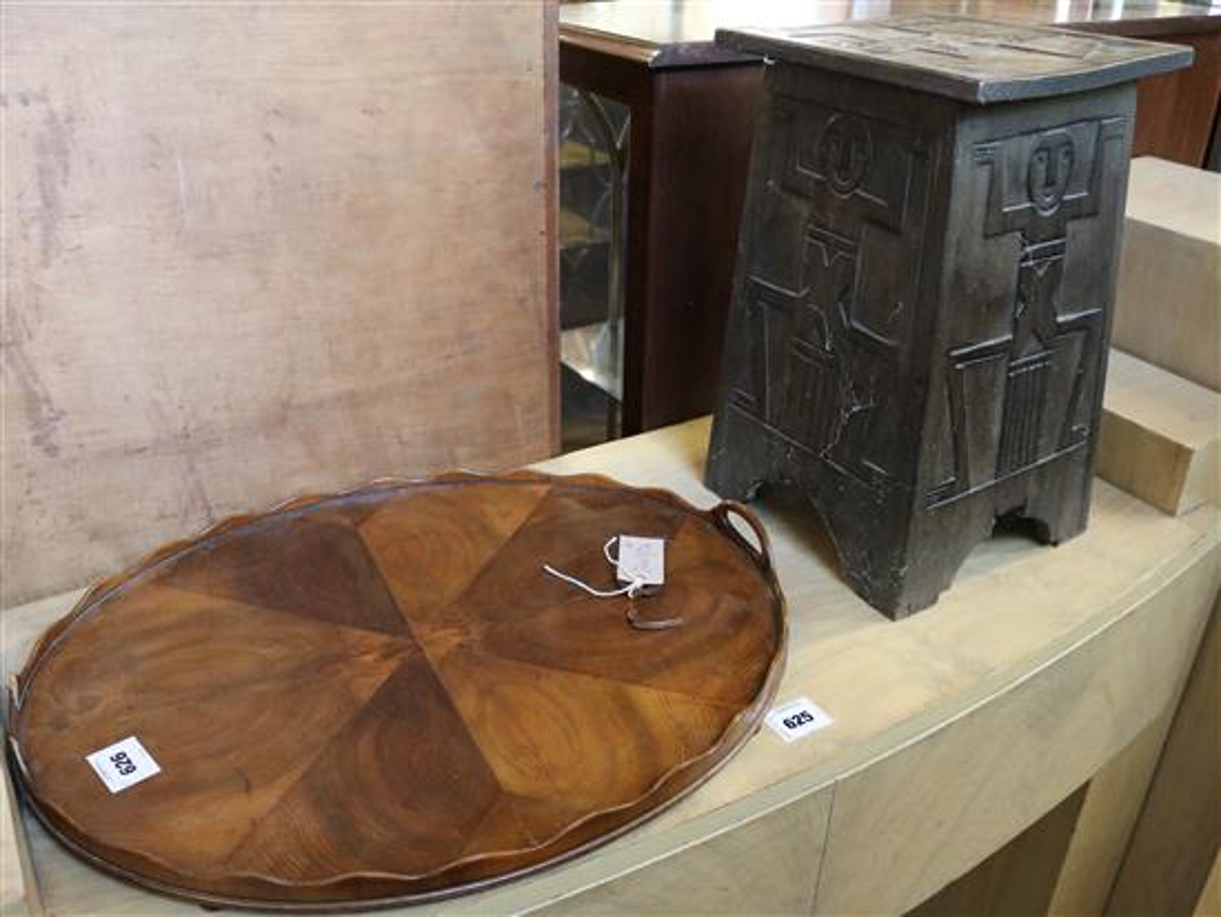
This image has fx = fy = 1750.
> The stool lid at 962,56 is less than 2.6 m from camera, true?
yes
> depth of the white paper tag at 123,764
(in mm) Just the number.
1230
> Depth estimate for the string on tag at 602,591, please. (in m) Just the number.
1.407
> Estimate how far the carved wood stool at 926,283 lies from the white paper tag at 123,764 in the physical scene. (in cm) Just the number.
69.2
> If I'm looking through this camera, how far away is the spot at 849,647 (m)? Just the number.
1.423
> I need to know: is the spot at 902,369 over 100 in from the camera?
no
